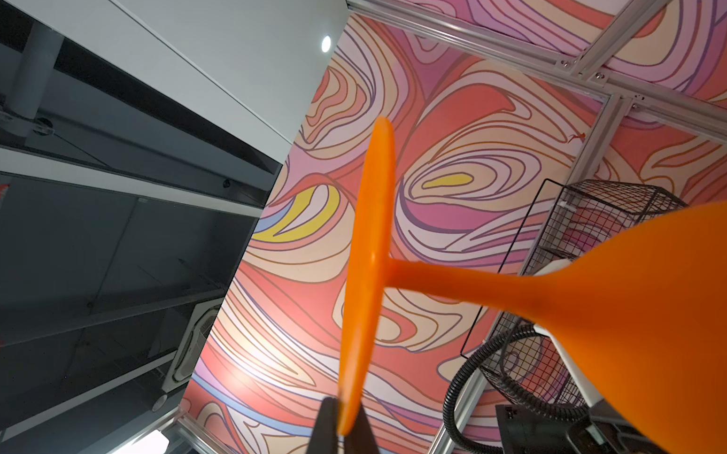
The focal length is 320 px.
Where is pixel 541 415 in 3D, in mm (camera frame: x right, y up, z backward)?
(139, -139, -258)

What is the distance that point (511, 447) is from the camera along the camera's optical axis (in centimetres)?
25.7

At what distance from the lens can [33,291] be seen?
2079 mm

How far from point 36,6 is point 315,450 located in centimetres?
169.1

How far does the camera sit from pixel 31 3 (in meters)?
1.017

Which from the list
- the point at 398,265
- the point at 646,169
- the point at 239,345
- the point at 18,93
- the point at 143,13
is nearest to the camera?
the point at 398,265

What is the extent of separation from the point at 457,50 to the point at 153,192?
5.618 ft

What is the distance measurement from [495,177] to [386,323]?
0.360 metres

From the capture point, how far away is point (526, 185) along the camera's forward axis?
65.4cm

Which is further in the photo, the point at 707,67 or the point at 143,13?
the point at 143,13

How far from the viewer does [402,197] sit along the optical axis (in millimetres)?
685

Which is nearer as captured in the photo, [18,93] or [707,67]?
[707,67]

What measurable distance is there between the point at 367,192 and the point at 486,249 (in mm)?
617

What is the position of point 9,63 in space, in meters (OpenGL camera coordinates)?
(-1.535, 0.661, -1.248)

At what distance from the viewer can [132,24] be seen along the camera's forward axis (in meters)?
1.319

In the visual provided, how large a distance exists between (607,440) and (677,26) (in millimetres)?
580

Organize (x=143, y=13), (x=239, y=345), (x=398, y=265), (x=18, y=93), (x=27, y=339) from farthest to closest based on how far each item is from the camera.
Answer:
(x=27, y=339) > (x=143, y=13) > (x=18, y=93) > (x=239, y=345) > (x=398, y=265)

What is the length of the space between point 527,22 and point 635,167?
32.0cm

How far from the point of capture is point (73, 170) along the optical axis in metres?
1.261

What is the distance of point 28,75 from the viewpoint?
3.685 feet

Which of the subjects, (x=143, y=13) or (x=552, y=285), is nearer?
(x=552, y=285)

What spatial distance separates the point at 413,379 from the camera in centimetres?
66.3

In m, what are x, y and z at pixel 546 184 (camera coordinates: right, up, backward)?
(0.354, 0.076, -0.647)
